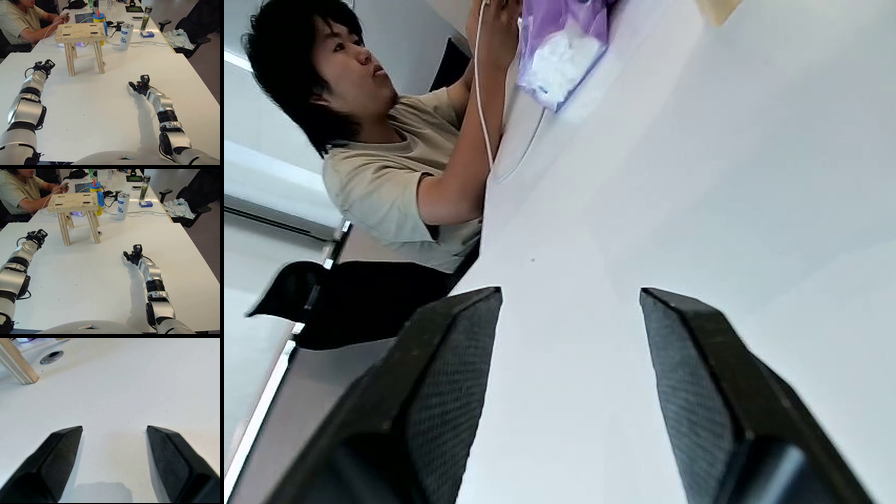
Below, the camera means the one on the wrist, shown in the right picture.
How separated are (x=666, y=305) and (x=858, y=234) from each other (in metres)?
0.092

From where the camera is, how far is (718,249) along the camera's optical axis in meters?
0.160

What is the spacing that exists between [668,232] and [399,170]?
68.1 centimetres

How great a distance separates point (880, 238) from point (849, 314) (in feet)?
0.093

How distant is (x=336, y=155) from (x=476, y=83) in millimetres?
367

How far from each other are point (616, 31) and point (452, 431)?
402 millimetres

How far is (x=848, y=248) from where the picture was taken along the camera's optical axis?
117 mm

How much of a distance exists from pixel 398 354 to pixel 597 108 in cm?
32.0

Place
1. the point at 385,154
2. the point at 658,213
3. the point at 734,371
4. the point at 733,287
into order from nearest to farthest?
1. the point at 734,371
2. the point at 733,287
3. the point at 658,213
4. the point at 385,154

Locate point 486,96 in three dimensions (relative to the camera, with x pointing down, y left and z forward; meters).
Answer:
(-0.330, 0.149, 0.588)

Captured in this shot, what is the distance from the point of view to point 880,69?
0.402ft

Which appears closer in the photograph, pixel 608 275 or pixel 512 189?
pixel 608 275

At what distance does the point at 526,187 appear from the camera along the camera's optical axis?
1.364 feet

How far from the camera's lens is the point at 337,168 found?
2.244 feet

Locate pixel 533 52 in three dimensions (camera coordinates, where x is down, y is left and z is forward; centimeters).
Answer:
(-24.0, 3.6, 34.4)

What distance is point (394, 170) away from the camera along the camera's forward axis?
0.682 m

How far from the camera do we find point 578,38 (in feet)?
1.065

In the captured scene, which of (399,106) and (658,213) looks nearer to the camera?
(658,213)

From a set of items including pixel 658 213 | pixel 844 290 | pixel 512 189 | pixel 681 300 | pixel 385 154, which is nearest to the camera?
pixel 681 300

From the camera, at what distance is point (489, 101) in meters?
0.592

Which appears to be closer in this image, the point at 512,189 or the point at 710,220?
the point at 710,220

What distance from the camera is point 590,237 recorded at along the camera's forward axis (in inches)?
10.20

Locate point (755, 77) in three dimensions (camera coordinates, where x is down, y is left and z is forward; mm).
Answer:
(-106, -102, 172)
